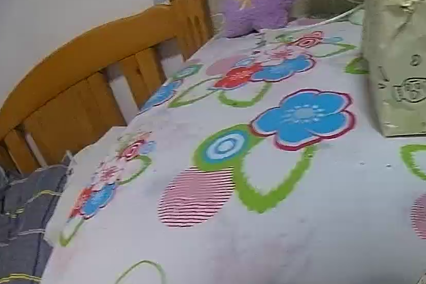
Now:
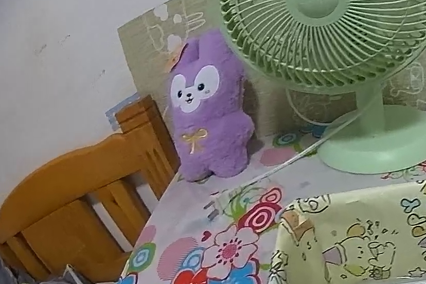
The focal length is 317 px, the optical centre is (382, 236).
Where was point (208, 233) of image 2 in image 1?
[257, 51]
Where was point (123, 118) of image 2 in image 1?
out of view
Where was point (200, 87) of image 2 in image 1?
out of view
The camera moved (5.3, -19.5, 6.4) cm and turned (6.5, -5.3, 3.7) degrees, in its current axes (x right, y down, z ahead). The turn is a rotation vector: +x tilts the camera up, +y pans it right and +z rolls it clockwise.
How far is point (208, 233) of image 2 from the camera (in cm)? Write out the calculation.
Same point in image 1: (257, 51)
Lens distortion: too large to triangulate
Estimated depth ≈ 32.8 cm
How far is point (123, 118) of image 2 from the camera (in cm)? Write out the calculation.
Same point in image 1: out of view, so can't triangulate
Estimated depth ≈ 36.7 cm
